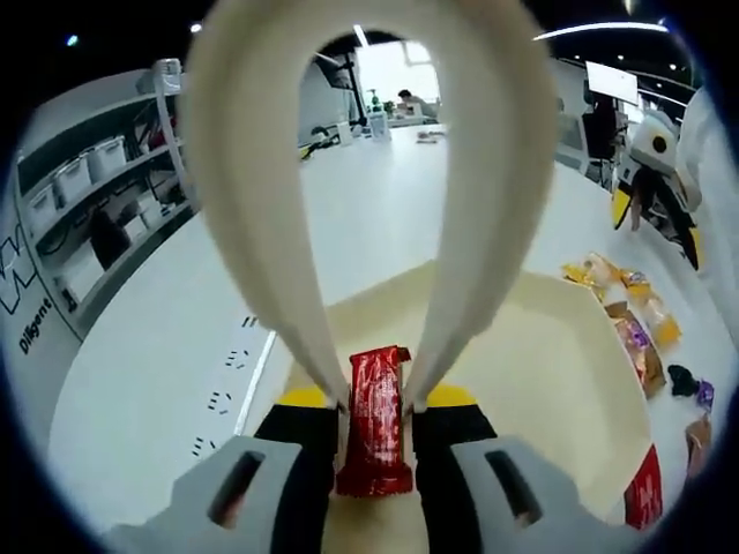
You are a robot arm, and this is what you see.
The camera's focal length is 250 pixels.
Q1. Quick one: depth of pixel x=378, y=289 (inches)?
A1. 6.5

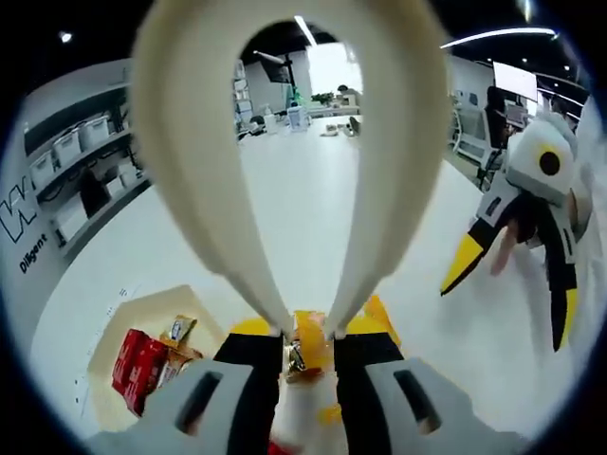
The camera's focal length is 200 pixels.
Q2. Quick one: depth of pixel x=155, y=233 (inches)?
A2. 12.9

